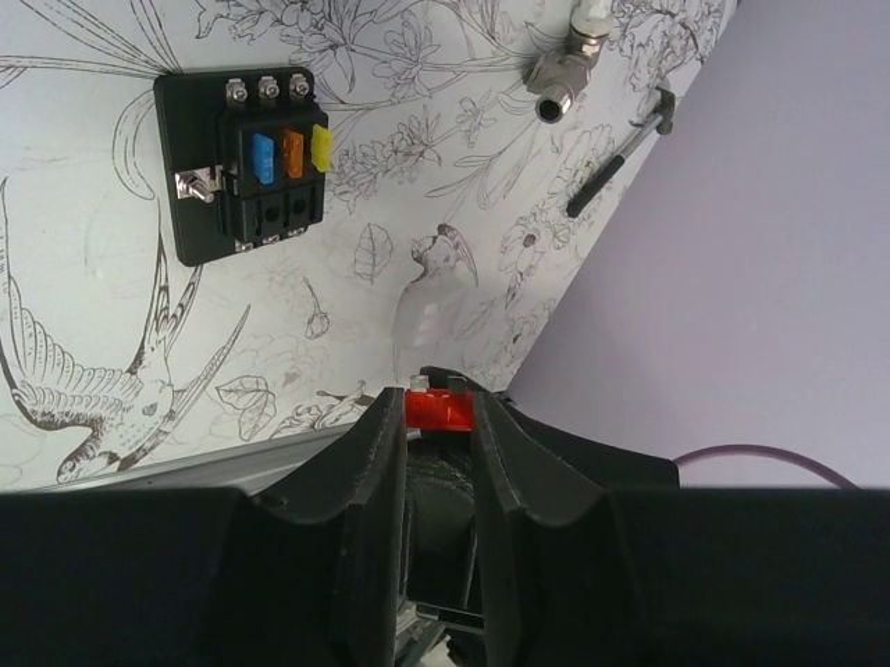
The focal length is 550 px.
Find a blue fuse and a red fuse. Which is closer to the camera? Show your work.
Blue fuse: pixel (264, 146), depth ~ 22.2 cm
Red fuse: pixel (431, 409), depth ~ 15.4 cm
Comparison: 15.4 < 22.2
Answer: red fuse
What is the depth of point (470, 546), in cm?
19.2
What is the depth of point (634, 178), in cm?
64.8
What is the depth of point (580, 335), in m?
0.699
